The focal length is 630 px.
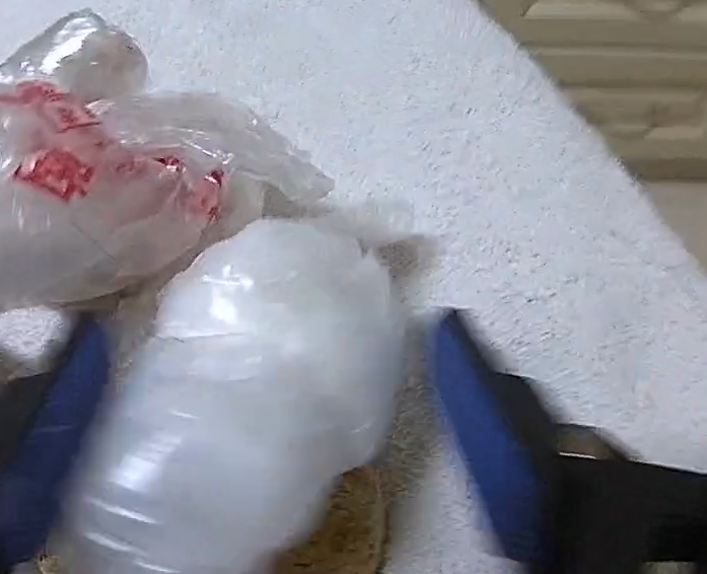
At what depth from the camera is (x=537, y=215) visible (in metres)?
0.14

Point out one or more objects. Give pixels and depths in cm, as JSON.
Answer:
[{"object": "white plastic bag", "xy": [248, 424], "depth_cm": 9.2}]

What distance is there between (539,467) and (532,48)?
0.70 metres

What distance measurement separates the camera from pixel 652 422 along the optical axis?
116mm

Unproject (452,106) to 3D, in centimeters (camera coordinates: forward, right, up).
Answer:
(15.6, 2.6, 4.6)

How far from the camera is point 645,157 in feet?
2.72

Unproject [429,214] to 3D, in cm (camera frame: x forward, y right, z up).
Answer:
(14.4, 1.8, 1.6)

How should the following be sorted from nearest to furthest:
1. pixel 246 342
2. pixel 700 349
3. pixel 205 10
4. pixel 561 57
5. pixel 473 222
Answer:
pixel 246 342, pixel 700 349, pixel 473 222, pixel 205 10, pixel 561 57

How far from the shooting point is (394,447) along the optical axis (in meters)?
0.12

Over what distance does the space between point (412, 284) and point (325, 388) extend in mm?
46

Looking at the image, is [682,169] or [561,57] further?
[682,169]

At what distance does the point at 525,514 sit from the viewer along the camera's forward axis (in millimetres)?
79

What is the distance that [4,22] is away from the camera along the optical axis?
0.22 m

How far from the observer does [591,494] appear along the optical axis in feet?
0.24

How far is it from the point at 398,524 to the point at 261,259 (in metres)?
0.06

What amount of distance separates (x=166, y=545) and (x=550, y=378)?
0.08m

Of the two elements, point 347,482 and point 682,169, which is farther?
point 682,169

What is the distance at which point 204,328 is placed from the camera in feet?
0.33
